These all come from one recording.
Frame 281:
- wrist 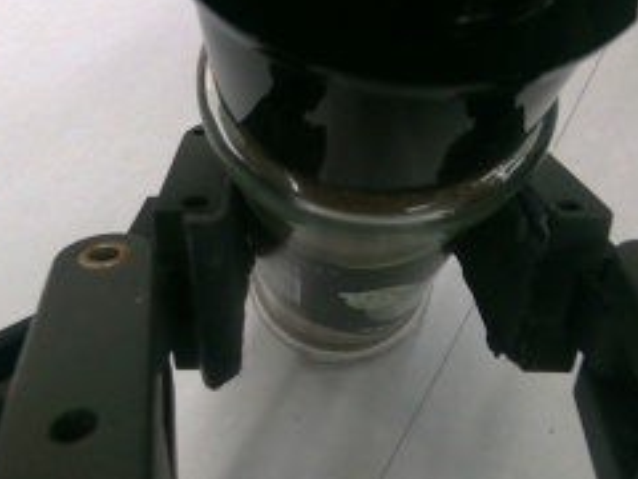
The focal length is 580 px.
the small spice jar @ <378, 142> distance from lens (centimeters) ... 5
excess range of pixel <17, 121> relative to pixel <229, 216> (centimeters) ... 8
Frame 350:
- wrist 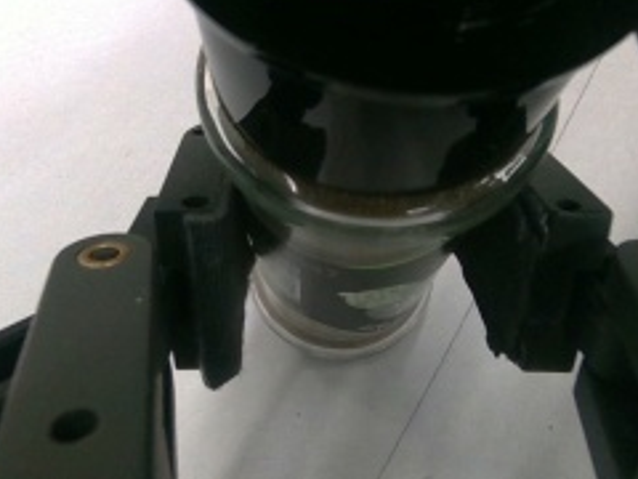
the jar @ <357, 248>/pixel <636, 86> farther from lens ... pixel <636, 86>
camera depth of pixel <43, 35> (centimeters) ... 16
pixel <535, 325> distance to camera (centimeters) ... 6
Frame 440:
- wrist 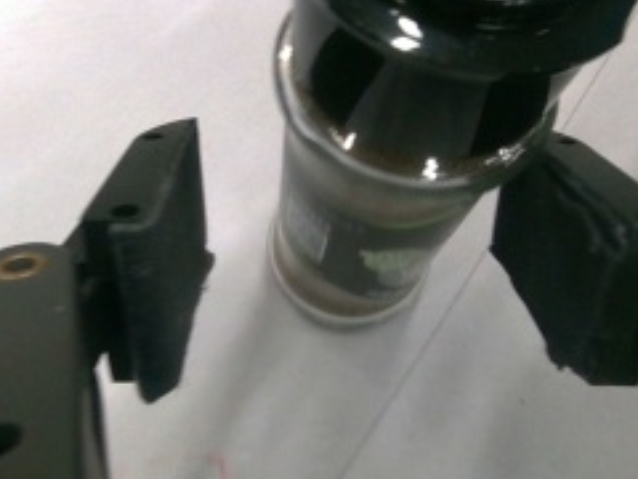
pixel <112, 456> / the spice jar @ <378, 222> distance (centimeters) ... 9
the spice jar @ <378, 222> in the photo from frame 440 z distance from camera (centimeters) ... 9
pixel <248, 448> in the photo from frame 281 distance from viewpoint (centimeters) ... 12
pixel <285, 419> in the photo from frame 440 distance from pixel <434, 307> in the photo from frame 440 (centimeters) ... 5
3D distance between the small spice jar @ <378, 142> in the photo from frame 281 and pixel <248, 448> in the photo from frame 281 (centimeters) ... 10
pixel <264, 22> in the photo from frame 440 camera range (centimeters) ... 18
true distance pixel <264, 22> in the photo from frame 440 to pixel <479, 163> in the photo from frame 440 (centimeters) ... 13
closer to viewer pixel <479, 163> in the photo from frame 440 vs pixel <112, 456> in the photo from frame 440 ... pixel <479, 163> in the photo from frame 440
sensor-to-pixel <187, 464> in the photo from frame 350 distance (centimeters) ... 12
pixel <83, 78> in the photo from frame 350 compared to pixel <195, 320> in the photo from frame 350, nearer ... pixel <195, 320> in the photo from frame 350
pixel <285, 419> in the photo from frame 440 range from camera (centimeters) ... 14
